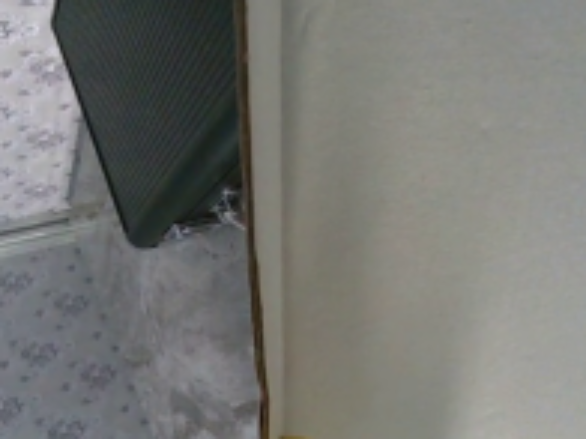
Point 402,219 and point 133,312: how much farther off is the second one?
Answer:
approx. 53.2 centimetres
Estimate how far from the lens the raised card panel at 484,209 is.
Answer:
approx. 12.6 centimetres
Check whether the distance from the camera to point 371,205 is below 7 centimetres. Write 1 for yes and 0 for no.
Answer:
0
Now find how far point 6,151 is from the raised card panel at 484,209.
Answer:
approx. 66.1 centimetres
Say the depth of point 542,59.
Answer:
approx. 12.3 centimetres
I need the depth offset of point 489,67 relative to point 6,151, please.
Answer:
approx. -53.5 centimetres
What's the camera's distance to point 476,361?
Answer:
approx. 14.0 centimetres
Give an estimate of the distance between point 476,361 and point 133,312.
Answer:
approx. 56.7 centimetres
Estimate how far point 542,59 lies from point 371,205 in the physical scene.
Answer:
approx. 5.1 centimetres
